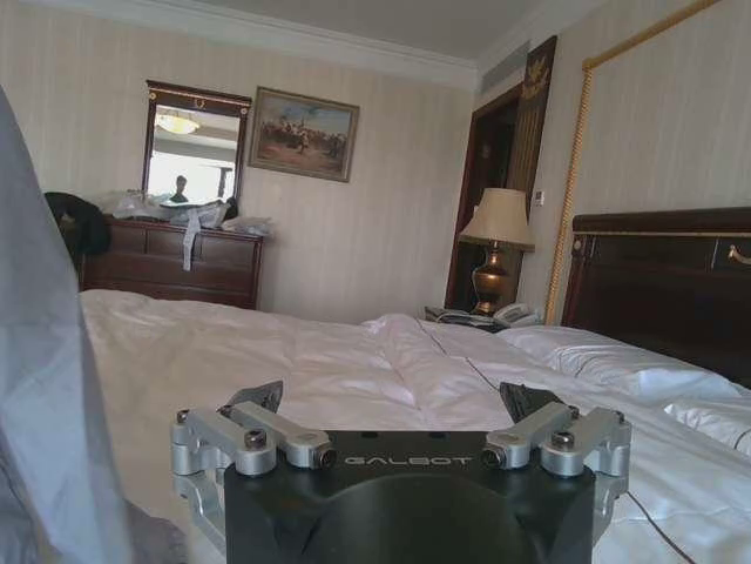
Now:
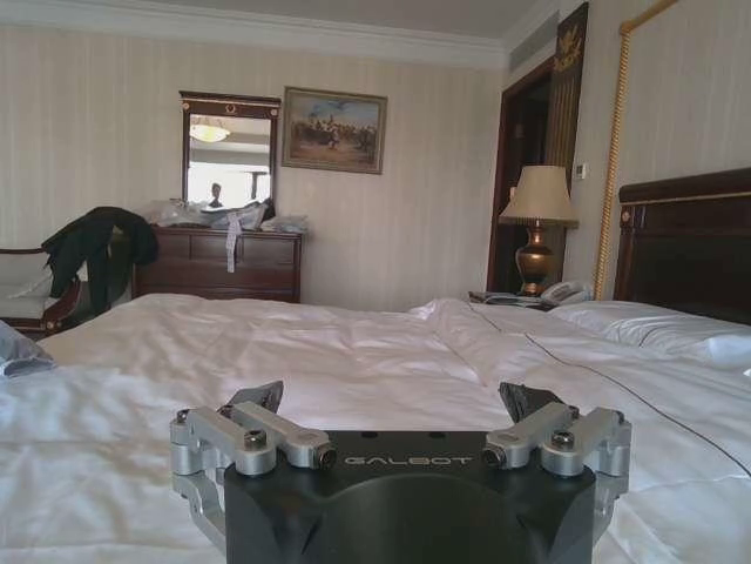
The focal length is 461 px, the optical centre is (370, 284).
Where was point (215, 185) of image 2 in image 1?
[180, 177]
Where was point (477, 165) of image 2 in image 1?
[443, 181]
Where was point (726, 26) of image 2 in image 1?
[676, 75]
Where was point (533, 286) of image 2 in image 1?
[487, 305]
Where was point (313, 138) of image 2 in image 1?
[283, 140]
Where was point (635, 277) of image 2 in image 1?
[582, 305]
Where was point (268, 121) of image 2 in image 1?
[237, 119]
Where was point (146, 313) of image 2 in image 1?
[86, 310]
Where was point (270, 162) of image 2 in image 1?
[236, 161]
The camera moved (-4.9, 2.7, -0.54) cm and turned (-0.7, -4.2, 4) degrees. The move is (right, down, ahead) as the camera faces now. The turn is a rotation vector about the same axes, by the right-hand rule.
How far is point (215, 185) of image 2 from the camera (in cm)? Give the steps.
Match in image 1: (180, 177)
Lens distortion: small
With the camera's turn undone = (180, 177) rotated by (0.7, 4.2, -4) degrees = (211, 186)
Parallax in x = 211 − 215 = -4 px, too small to triangulate
Depth ≈ 359.0 cm
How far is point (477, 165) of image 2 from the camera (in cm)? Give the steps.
Match in image 1: (443, 181)
Lens distortion: small
With the camera's turn undone = (443, 181) rotated by (0.7, 4.2, -4) degrees = (471, 167)
Parallax in x = 471 − 477 = -6 px, too small to triangulate
Depth ≈ 385.1 cm
